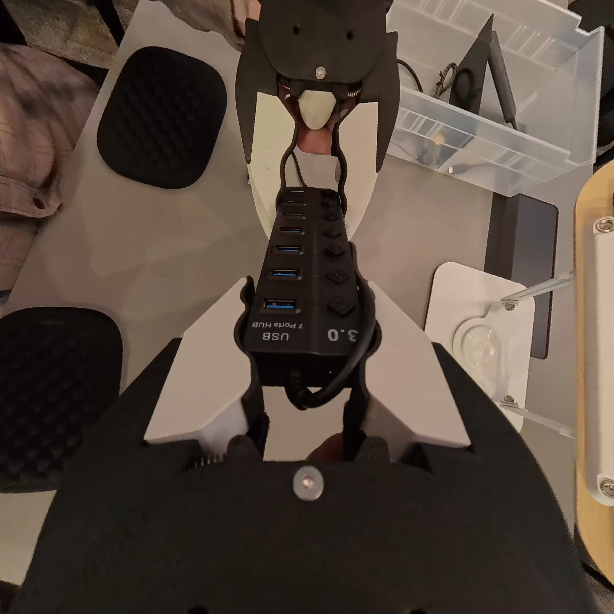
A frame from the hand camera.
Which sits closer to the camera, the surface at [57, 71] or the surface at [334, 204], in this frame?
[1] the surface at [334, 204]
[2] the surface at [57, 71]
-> [1]
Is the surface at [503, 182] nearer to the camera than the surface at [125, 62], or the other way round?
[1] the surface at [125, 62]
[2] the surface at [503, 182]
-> [1]
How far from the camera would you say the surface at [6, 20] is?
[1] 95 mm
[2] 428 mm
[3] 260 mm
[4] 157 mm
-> [2]
